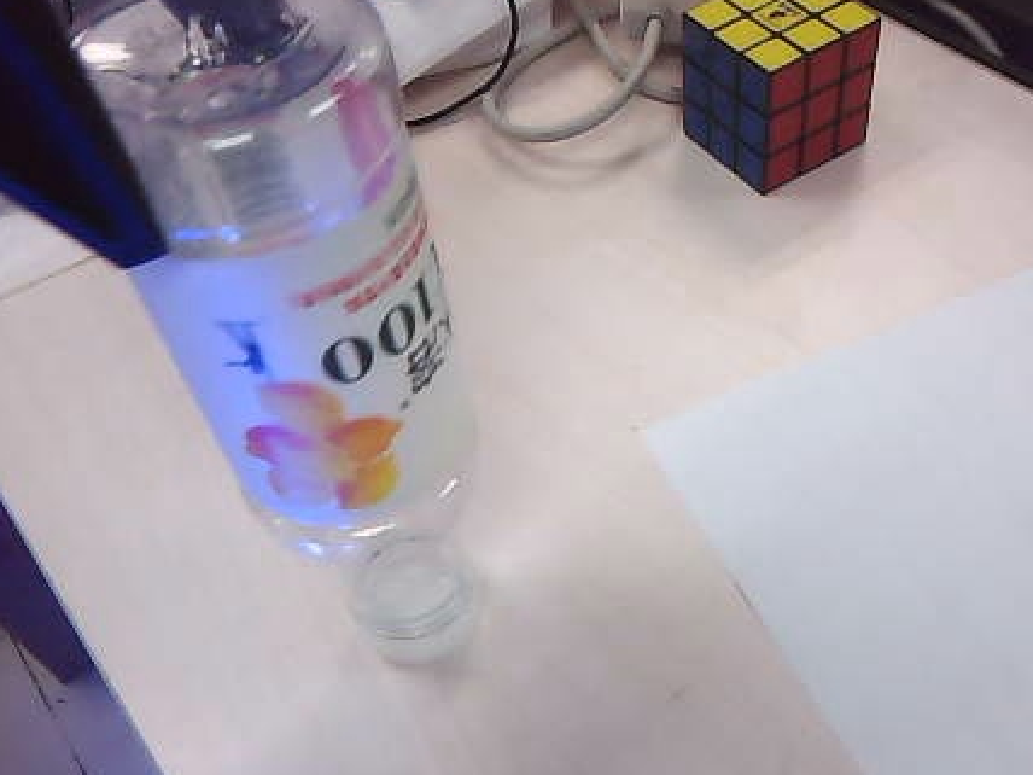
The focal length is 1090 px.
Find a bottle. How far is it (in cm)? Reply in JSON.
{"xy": [293, 293], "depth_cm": 20.9}
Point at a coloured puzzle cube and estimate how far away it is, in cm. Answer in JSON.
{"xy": [775, 51], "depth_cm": 43.1}
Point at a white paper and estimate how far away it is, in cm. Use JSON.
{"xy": [1029, 527], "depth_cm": 36.0}
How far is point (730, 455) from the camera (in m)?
0.390
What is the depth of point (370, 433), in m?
0.244
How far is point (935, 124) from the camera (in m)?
0.487
